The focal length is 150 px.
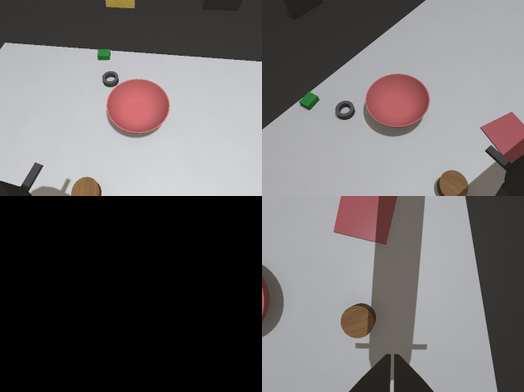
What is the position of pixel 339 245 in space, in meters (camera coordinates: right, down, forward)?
(-0.105, -0.095, 0.293)

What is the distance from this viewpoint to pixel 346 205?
0.28 metres

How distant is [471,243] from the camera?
0.29 m

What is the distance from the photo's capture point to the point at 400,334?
0.30 m

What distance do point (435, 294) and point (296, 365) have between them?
1.055ft

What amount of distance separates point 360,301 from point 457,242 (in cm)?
22.3

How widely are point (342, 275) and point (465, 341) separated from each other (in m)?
0.28

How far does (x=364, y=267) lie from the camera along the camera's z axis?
29.5 cm

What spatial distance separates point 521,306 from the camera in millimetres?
1006

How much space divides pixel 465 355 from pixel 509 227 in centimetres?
107.1

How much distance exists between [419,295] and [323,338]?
21.5cm

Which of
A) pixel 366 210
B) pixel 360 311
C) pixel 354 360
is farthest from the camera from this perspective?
pixel 354 360

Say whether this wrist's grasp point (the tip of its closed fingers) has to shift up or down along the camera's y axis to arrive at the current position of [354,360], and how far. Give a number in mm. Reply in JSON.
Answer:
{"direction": "down", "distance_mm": 70}

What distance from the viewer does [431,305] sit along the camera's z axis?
0.980 feet

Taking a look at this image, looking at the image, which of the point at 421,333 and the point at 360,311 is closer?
the point at 360,311

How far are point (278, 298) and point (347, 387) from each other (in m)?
0.23

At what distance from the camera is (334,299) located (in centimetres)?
30.0

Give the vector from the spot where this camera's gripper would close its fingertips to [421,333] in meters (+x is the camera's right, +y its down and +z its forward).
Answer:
(0.058, 0.012, 0.152)

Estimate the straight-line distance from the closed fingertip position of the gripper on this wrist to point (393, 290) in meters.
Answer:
0.17

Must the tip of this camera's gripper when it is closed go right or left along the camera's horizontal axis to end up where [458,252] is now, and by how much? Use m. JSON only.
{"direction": "right", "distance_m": 0.128}

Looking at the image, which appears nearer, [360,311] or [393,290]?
[360,311]

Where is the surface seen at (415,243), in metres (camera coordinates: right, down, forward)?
(0.045, -0.100, 0.291)

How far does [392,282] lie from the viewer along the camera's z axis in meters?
0.30

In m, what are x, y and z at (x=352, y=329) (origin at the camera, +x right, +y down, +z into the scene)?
(-0.073, 0.064, 0.267)

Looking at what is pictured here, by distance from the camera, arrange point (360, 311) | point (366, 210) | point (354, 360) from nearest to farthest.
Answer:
point (360, 311)
point (366, 210)
point (354, 360)

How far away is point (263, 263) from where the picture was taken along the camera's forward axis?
29.7 cm

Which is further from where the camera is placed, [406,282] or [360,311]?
[406,282]
